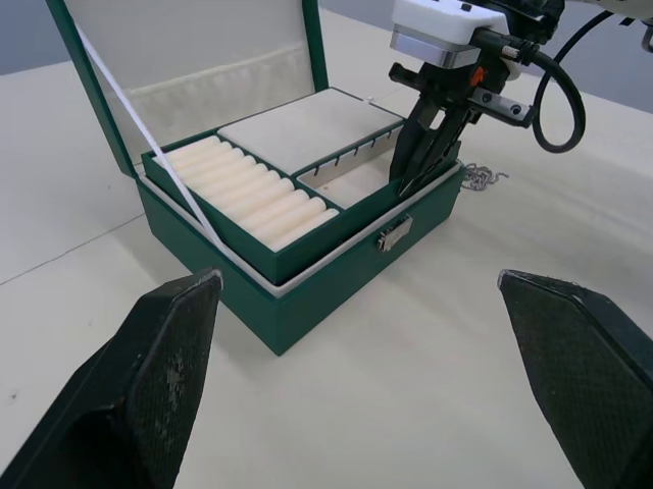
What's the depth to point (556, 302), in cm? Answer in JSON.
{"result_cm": 7.4}
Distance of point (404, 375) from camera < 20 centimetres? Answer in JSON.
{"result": false}
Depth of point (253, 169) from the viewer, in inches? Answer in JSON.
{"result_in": 12.3}
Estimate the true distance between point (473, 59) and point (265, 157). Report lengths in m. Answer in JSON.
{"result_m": 0.166}
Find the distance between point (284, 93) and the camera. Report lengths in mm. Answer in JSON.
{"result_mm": 401}
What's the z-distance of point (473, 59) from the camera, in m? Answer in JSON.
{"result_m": 0.237}
